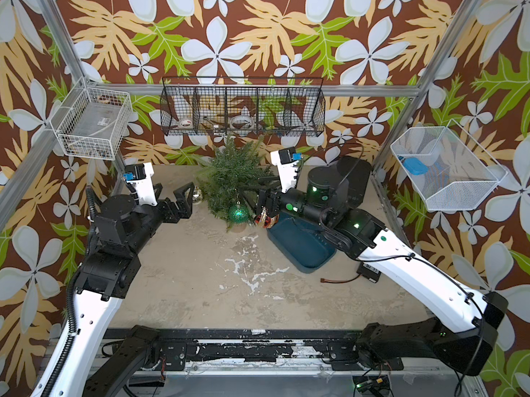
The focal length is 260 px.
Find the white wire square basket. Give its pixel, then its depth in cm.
(93, 122), 87.5 cm
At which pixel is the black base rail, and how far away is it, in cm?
(178, 350), 76.4 cm
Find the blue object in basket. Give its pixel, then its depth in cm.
(414, 165), 87.7 cm
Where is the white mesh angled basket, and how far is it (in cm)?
(460, 174), 79.5 cm
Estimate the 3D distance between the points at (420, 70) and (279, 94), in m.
0.49
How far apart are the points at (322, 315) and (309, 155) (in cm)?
67.0
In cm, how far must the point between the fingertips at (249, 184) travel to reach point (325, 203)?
20.6
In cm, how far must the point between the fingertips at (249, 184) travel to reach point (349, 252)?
26.8
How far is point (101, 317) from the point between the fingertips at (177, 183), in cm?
32.4
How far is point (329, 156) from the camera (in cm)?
122.7
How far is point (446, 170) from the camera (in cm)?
84.9
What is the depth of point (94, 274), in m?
0.44
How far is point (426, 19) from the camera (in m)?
0.80
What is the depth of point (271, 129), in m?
0.98
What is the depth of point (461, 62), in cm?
80.4
